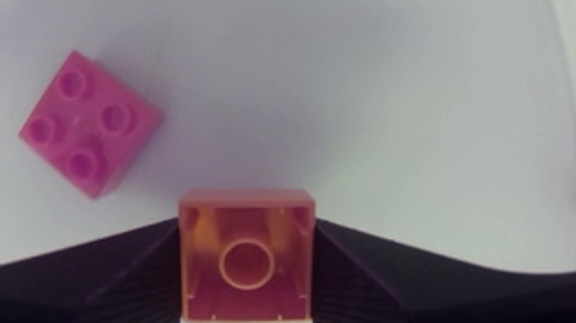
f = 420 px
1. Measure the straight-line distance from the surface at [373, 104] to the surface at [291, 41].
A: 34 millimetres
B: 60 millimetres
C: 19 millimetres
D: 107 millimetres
A: 34 millimetres
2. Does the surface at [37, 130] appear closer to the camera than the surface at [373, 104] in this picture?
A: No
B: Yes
B: Yes
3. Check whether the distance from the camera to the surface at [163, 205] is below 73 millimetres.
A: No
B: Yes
A: No
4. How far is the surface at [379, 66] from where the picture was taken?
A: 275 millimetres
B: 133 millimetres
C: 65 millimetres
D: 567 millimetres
B: 133 millimetres
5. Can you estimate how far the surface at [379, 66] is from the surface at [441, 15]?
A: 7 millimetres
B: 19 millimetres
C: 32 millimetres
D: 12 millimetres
C: 32 millimetres
